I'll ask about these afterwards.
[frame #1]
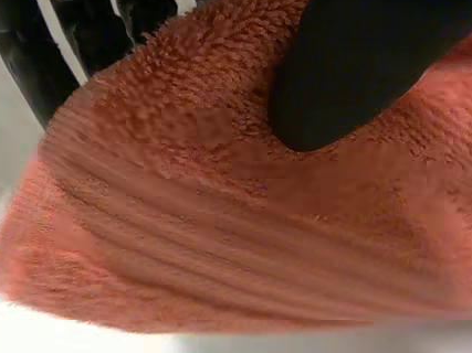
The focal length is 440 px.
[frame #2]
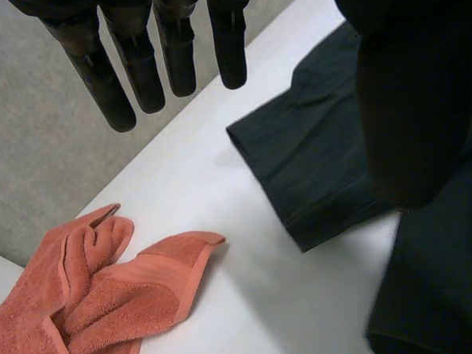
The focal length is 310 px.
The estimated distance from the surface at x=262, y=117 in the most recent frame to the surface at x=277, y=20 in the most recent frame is 424 mm.
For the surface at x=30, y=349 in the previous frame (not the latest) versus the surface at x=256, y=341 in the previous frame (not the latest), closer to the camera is the surface at x=256, y=341 in the previous frame (not the latest).
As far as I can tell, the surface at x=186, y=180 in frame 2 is 448 mm from the camera.
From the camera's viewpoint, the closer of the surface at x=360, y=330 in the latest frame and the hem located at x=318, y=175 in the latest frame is the surface at x=360, y=330 in the latest frame.
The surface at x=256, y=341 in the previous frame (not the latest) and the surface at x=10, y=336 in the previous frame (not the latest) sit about 235 mm from each other.
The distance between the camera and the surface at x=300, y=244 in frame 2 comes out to 246 mm.
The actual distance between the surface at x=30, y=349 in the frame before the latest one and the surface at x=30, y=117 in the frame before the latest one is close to 379 mm.
